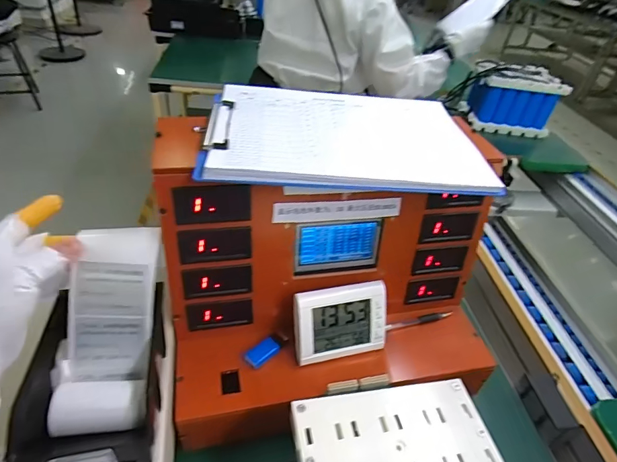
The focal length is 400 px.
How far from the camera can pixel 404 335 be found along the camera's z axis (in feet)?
1.791

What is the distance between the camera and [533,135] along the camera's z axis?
1226 millimetres

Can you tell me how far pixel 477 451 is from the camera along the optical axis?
357 millimetres

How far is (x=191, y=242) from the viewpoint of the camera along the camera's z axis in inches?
17.27

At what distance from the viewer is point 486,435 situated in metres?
0.369

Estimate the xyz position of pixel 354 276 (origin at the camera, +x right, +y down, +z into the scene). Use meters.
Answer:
(0.060, 0.059, 0.523)

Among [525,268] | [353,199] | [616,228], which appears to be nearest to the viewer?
[353,199]

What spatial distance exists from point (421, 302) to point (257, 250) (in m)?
0.260

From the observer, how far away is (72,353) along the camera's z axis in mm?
374

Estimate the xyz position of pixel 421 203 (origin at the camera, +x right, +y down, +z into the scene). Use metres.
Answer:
(0.135, -0.033, 0.482)

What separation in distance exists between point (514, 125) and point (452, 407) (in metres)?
1.088

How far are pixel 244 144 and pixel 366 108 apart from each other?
194 mm

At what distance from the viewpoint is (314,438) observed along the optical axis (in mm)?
353

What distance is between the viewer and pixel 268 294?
49.7 cm

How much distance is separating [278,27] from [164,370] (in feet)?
3.315

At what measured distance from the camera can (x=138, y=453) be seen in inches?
13.15

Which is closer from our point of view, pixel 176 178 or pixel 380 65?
pixel 176 178

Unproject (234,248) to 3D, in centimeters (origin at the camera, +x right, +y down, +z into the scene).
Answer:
(-8.4, 1.9, 45.6)

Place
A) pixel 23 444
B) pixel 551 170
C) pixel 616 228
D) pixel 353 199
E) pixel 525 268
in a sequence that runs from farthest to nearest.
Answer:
pixel 525 268 > pixel 551 170 > pixel 616 228 > pixel 353 199 > pixel 23 444

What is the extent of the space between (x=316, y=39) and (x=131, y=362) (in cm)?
96.2

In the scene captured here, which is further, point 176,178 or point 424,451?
point 176,178

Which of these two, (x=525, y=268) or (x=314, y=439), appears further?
(x=525, y=268)

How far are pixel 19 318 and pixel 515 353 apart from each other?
67.9 centimetres
